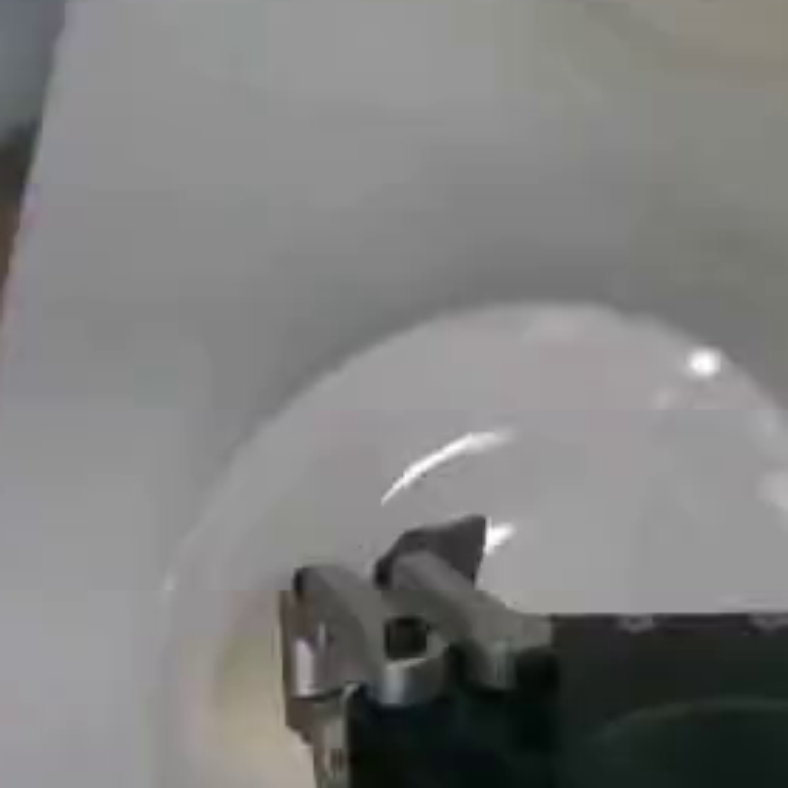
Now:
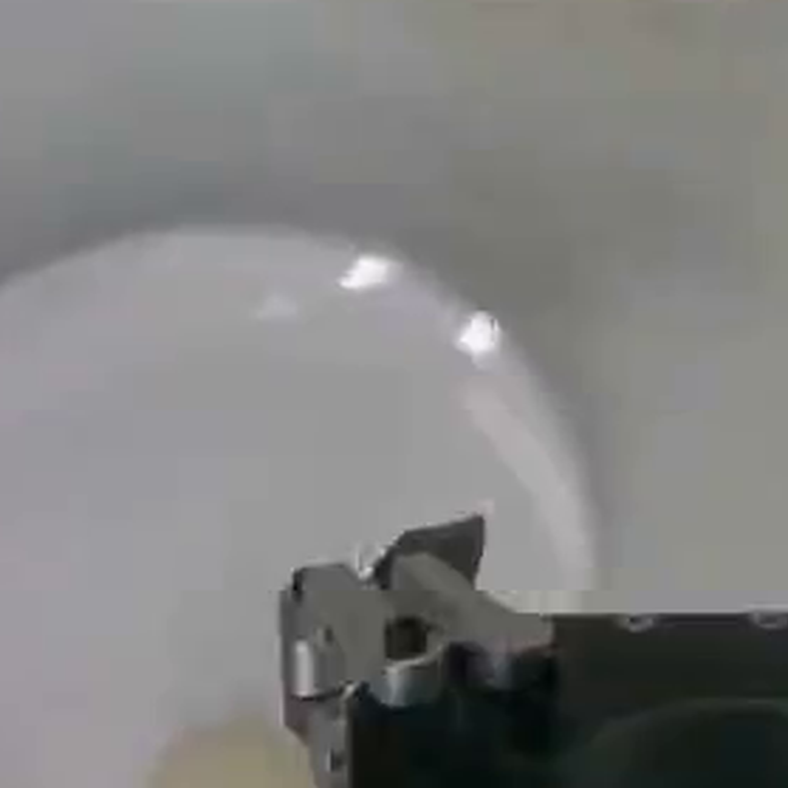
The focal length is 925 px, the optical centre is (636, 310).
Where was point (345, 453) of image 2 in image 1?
[628, 499]
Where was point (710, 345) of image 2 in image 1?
out of view
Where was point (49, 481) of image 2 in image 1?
[378, 537]
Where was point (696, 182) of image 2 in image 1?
out of view
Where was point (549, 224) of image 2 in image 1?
out of view
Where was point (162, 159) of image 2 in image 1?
[454, 236]
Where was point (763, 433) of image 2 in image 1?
out of view
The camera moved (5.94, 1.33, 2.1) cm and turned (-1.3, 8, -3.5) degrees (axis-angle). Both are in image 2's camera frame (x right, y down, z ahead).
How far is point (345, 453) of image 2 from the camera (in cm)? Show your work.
In image 1: (628, 499)
Lens distortion: small
Corrected for the turn = (628, 499) rotated by (1.3, -8, 3.5) degrees = (487, 475)
Shift in x = 487 - 345 = 142 px
Pixels from centre = 487 - 636 = -149 px
Depth = (focal length * move right - pixels from centre * move ahead) / shift = (925 * 5.94 - (-149) * 2.1) / 142 = (5494.5 - (-312.9)) / 142 = 5807.4 / 142 = 40.9 cm
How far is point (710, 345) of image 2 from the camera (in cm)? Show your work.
In image 1: out of view, so can't triangulate
Depth by eye ≈ 49.6 cm
